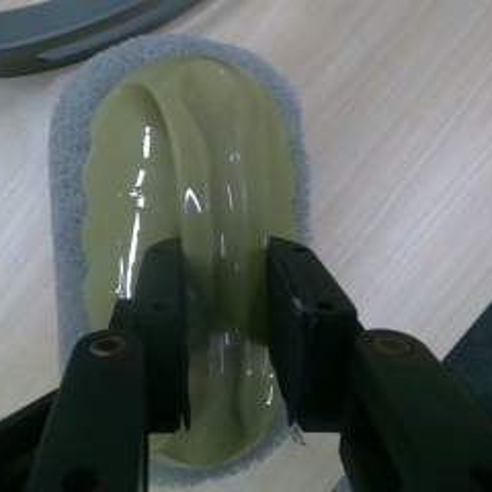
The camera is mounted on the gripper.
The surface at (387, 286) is 0.0 centimetres above the table.
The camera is 21.3 centimetres above the table.
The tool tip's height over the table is 10.4 centimetres.
